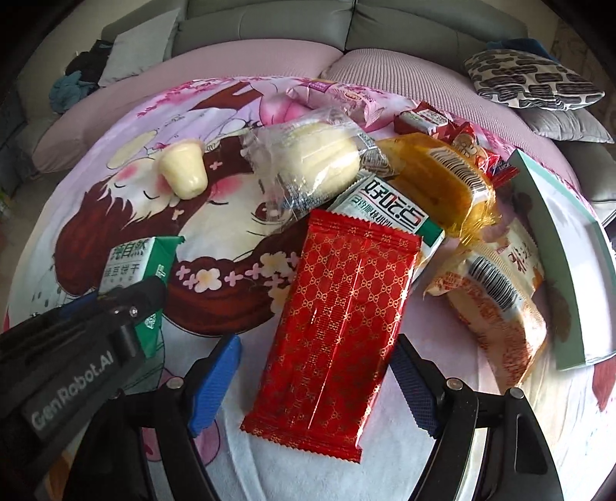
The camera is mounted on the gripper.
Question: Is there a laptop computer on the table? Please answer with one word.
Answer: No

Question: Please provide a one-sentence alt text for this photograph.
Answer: A robotic gripper is positioned over assorted packaged snacks on a table with a colourful illustrated cloth, with a sofa behind it.

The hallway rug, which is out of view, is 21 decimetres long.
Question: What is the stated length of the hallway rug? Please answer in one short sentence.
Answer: The hallway rug is stated to be 21 decimetres long.

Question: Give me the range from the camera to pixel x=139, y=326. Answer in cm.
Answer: 9.3 cm.

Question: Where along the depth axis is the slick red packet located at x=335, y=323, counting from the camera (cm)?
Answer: 10.5 cm.

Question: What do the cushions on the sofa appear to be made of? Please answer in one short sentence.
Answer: The cushions appear to be made of fabric.

